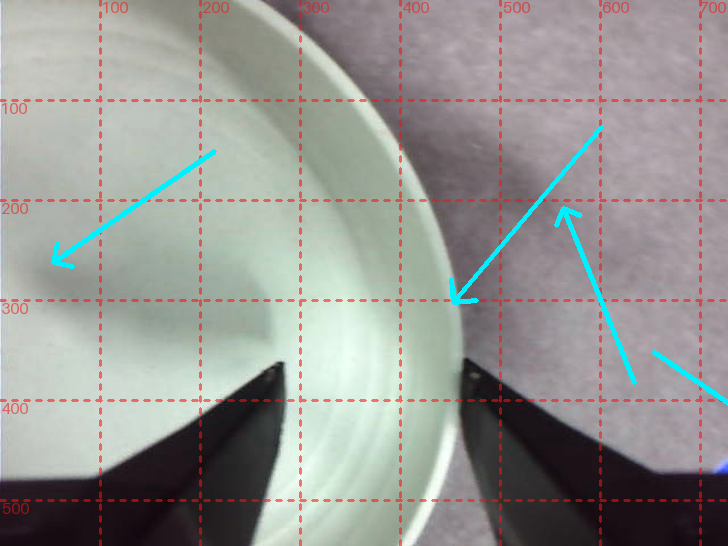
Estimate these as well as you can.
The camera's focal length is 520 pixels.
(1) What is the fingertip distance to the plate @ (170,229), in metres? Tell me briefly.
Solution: About 0.072 m from the plate @ (170,229).
